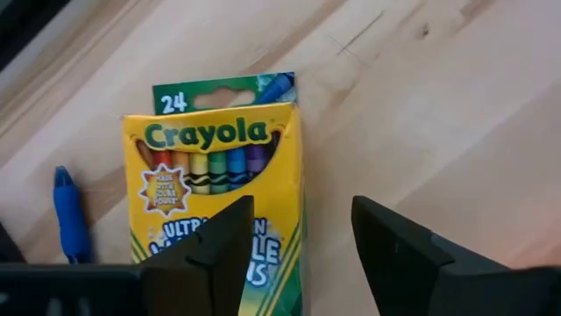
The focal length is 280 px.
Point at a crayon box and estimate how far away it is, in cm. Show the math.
Pixel: (209, 154)
Opposite edges: (129, 205), (302, 193)
Apparent size = sqrt((302 - 129)^2 + (205 - 193)^2) = 173 px
True size: about 7.3 cm
Depth = focal length * true size / apparent size = 280 * 7.3 / 173 = 11.8 cm
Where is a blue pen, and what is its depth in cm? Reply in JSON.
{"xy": [74, 235], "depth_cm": 14.1}
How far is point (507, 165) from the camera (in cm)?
12.7
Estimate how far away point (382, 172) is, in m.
0.133
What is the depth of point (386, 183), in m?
0.133
